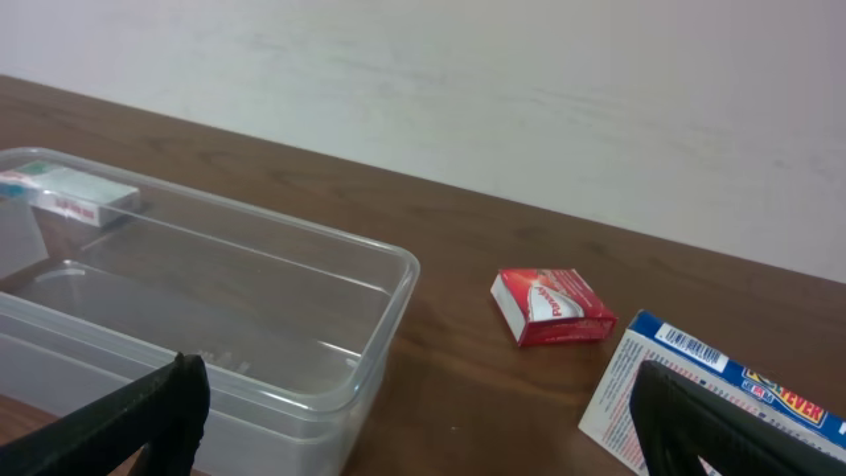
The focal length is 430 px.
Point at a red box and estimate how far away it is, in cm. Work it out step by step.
Pixel: (553, 310)
Edge pixels: (500, 308), (606, 308)
Span in pixels = 606 − 500 = 106 px
Actual span ≈ 9.0 cm
Distance = focal length × actual span / span in pixels = 430 × 9.0 / 106 = 36.5 cm
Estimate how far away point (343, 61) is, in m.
0.57
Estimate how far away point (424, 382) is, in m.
0.31
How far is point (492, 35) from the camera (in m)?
0.51
